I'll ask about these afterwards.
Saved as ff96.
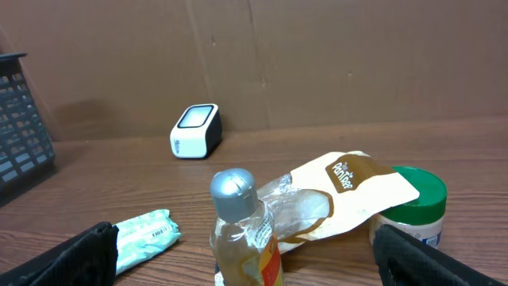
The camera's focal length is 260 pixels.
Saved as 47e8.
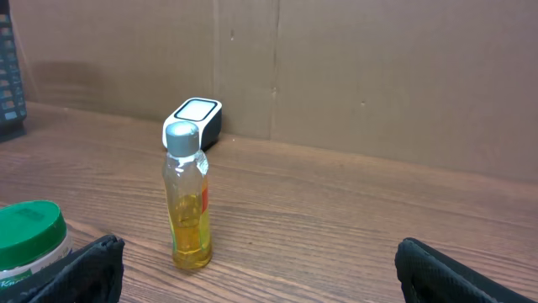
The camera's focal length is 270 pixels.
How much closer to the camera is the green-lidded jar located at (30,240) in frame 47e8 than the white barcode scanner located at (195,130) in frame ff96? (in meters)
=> 0.327 meters
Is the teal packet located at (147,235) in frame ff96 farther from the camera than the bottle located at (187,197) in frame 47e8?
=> yes
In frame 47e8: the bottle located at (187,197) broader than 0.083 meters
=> no
